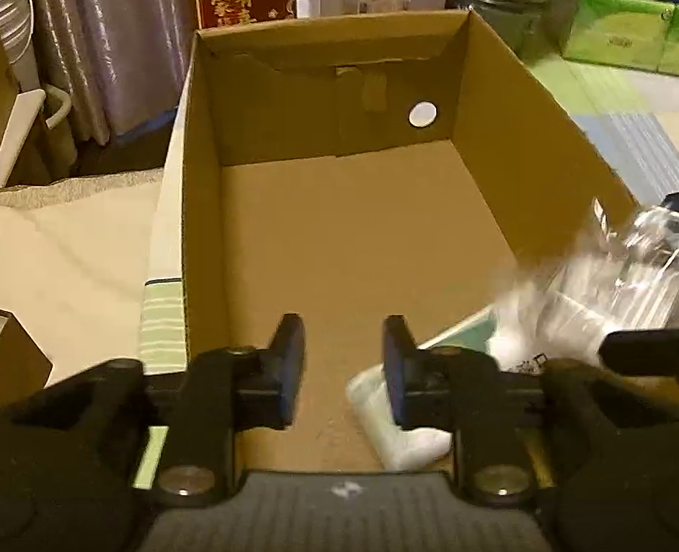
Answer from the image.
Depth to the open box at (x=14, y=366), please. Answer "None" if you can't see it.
~53.7cm
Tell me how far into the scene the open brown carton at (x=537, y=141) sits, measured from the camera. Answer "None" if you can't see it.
~31.8cm
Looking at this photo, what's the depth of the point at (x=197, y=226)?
~27.6cm
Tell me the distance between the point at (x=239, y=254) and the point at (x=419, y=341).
~14.2cm
